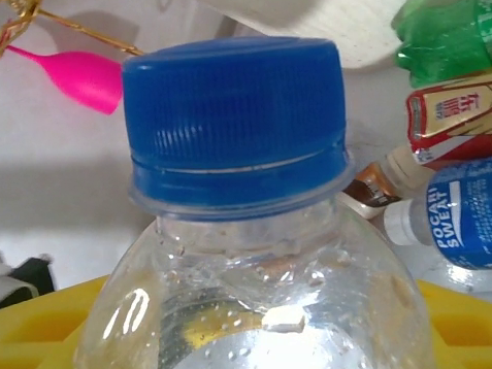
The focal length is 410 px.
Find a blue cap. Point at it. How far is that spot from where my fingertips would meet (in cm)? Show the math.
Where the fingertips would meet: pixel (261, 290), depth ≈ 9.3 cm
Blue cap: pixel (236, 120), depth ≈ 6.3 cm
Ahead = object depth - fingertip depth = 6.3 - 9.3 = -3.0 cm
Right of the fingertips ≈ -0.4 cm
Down from the fingertips ≈ -3.8 cm
Straight-line distance = √(ahead² + right² + down²) = √((-3.0)² + (-0.4)² + (-3.8)²) = 4.9 cm
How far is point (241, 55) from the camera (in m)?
0.06
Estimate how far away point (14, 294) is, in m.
0.12
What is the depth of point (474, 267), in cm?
22.8
